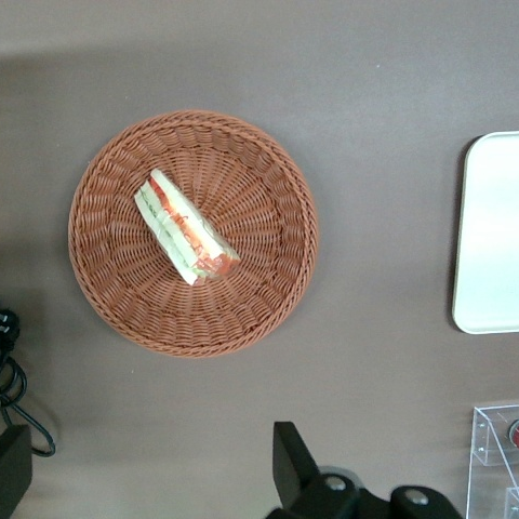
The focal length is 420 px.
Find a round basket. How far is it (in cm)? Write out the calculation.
Location: (236, 173)
Edges: (68, 233), (317, 233)
Size in the image = 317 − 68 = 249 px
Real size ≈ 29.0 cm
Distance = focal length × real size ÷ size in the image = 420 × 29.0 ÷ 249 = 48.9 cm
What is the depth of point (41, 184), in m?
0.53
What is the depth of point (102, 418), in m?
0.61
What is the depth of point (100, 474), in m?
0.63
